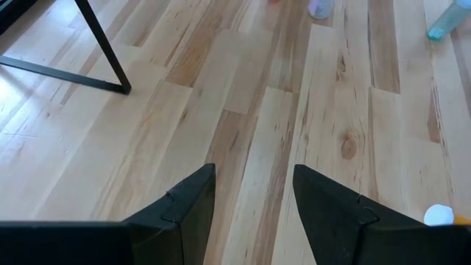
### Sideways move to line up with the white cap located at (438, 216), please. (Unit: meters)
0.183 right

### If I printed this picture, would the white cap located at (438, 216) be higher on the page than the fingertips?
no

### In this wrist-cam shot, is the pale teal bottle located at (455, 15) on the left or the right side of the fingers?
right

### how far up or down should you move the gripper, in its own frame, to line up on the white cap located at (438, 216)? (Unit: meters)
0.096 down

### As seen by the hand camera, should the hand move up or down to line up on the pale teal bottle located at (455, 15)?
up

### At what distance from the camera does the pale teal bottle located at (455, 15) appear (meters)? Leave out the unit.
0.332

